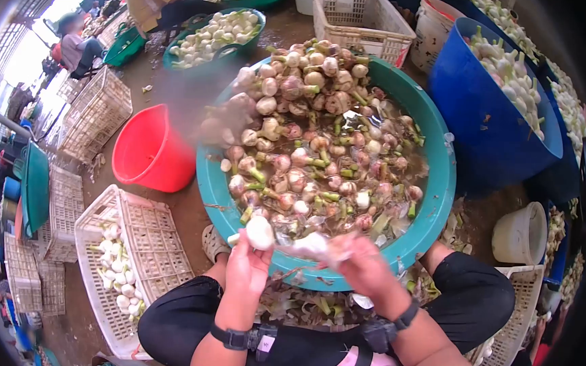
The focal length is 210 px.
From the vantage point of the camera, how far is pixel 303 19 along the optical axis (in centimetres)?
101.9

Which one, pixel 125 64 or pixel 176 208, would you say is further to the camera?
pixel 125 64

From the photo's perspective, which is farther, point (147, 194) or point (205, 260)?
point (147, 194)

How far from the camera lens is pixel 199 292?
39.0cm

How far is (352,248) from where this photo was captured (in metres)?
0.252

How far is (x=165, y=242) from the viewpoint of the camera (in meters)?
0.591

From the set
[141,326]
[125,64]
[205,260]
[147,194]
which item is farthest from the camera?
[125,64]

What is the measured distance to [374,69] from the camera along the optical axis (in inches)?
24.79

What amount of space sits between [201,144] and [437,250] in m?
0.700

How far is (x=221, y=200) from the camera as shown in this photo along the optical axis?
0.520 meters

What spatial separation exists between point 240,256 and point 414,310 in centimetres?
30.4

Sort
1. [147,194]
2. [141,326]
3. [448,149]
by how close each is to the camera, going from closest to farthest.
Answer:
[141,326], [448,149], [147,194]

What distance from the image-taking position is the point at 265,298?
595mm

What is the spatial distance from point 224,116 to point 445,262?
695 mm

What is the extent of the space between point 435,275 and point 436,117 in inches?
18.25

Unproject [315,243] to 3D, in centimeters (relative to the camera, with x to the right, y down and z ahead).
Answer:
(3.1, 8.3, 27.8)

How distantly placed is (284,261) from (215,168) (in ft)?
1.054

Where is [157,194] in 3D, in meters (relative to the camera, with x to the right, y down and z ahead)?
(-0.569, 0.049, 0.745)

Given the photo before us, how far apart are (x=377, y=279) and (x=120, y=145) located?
0.844 metres

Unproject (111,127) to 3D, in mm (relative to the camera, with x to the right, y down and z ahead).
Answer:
(-1081, -344, 865)

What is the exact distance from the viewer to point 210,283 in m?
0.438

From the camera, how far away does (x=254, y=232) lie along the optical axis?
326 mm

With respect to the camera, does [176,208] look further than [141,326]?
Yes
